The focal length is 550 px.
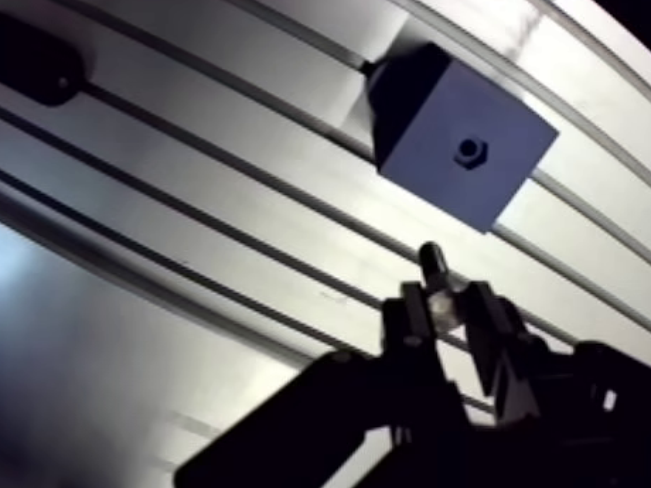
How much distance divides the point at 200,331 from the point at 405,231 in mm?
179

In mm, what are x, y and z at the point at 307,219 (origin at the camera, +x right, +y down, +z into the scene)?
(-12, -17, 385)

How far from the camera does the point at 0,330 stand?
0.434 m

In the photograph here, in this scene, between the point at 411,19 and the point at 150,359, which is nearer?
the point at 411,19

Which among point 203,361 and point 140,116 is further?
point 203,361

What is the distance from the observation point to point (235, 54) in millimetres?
330

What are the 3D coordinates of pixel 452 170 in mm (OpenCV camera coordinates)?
(69, -40, 290)

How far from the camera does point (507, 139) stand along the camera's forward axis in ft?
0.917

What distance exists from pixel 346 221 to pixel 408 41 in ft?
0.445

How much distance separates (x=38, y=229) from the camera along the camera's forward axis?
0.390 meters

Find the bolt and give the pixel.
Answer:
[432,266]

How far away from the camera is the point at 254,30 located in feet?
1.061

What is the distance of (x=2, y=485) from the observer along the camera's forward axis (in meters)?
0.564

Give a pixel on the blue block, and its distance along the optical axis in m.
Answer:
(460, 139), 0.282 m

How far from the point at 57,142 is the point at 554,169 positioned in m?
0.362

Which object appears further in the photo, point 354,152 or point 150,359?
point 150,359

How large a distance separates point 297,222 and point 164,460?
30.0 centimetres

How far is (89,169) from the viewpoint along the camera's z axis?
37.1 centimetres

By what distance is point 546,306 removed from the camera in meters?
0.414
